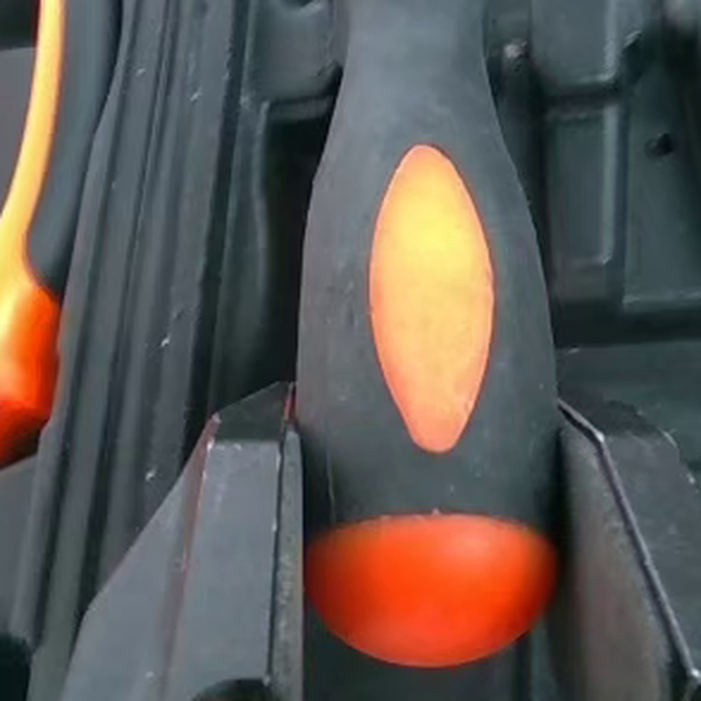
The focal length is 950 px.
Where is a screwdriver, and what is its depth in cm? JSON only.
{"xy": [423, 337], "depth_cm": 8.4}
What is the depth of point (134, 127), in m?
0.14
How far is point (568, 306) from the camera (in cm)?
12.6
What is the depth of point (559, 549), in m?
0.08
